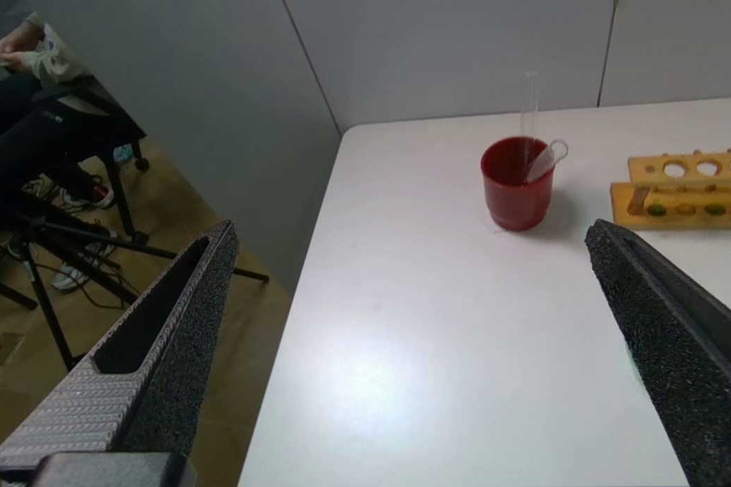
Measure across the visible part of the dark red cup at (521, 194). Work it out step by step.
Physical size ~ 11.2 cm
Opposite edges: (513, 137), (526, 229)
Apparent size = sqrt((526 - 513)**2 + (229 - 137)**2) = 93 px
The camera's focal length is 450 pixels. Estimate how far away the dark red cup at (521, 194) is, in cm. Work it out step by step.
Distance = focal length * physical size / apparent size = 450 * 11.2 / 93 = 54.2 cm
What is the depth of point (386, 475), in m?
0.446
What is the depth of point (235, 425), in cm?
138.4
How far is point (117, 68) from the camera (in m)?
0.758
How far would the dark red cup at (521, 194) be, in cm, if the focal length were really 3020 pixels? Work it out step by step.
Distance = focal length * physical size / apparent size = 3020 * 11.2 / 93 = 363.7 cm
